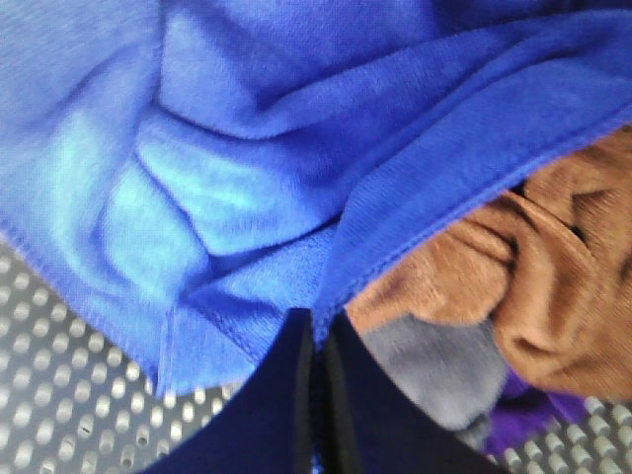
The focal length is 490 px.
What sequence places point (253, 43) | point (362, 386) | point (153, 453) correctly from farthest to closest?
point (153, 453)
point (253, 43)
point (362, 386)

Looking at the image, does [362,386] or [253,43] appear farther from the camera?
[253,43]

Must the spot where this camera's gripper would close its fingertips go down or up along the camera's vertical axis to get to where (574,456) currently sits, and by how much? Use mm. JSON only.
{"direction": "down", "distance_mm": 68}

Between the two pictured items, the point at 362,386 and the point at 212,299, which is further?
the point at 212,299

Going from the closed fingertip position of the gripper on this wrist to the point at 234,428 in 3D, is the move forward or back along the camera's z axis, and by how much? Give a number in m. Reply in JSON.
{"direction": "back", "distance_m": 0.051}

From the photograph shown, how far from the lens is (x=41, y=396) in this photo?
0.19 meters

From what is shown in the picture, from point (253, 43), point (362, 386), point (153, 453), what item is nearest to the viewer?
point (362, 386)

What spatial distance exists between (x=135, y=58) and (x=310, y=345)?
0.11 metres

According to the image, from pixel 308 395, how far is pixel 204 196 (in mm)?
99

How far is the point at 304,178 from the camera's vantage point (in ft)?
0.51

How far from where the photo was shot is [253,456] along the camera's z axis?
0.06 m

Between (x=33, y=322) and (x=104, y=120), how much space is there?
0.10m

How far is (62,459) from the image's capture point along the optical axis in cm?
18.1

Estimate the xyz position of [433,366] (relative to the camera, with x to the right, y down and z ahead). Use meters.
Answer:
(0.045, 0.058, 0.187)

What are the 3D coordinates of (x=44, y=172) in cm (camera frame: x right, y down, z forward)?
(-9.0, -1.4, 16.4)

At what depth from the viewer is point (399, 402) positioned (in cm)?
7.8

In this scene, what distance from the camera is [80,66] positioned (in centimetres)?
14.9

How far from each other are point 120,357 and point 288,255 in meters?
0.11

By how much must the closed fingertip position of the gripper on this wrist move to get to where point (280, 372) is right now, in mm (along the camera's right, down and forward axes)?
(-6, -4, -34)

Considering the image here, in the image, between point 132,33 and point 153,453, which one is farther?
point 153,453

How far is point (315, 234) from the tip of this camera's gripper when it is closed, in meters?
0.05

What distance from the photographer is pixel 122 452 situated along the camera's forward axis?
0.642 ft

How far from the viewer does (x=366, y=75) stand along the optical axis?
0.14 meters

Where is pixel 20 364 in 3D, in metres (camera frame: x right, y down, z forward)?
(-0.114, 0.058, 0.192)

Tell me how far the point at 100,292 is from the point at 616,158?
0.19m

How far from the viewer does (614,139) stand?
15.5cm

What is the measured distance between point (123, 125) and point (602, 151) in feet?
0.51
